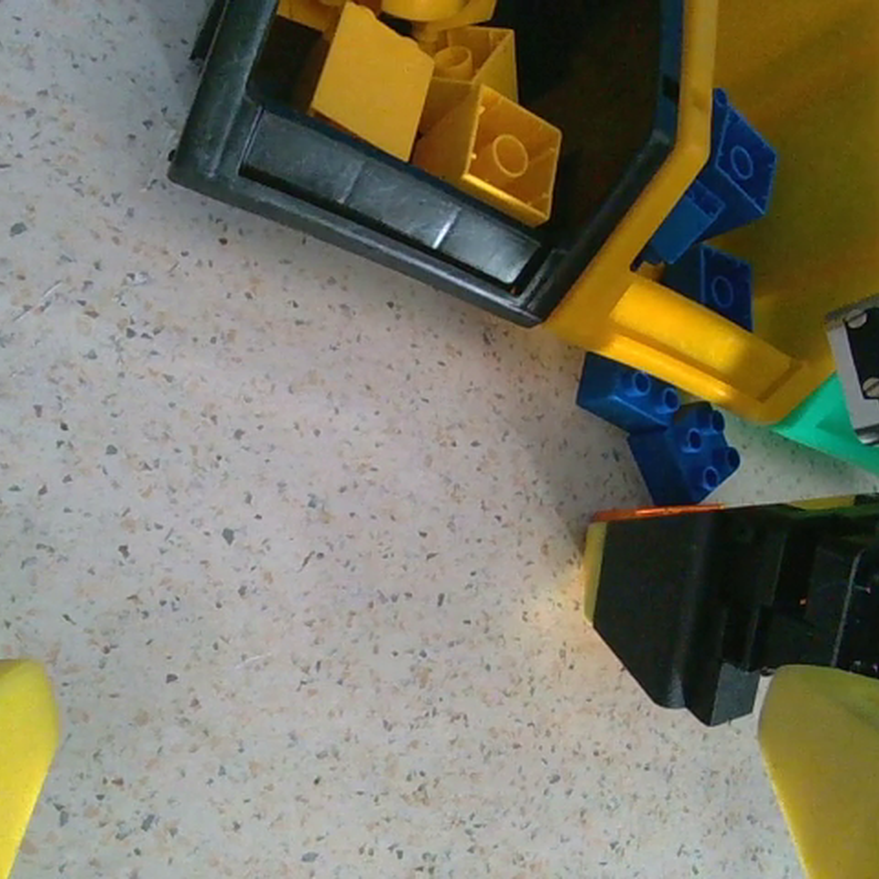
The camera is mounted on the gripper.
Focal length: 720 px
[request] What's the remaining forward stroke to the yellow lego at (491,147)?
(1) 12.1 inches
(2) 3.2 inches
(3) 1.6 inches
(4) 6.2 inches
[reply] 4
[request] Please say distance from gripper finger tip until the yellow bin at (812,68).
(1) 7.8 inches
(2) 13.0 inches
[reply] 2
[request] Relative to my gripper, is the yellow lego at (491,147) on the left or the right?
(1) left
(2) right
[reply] 2
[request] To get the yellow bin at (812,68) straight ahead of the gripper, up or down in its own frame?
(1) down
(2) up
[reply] 2
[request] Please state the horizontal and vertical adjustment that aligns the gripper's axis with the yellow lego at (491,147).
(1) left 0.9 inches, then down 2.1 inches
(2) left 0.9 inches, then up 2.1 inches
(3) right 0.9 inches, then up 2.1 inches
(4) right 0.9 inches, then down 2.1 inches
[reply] 3
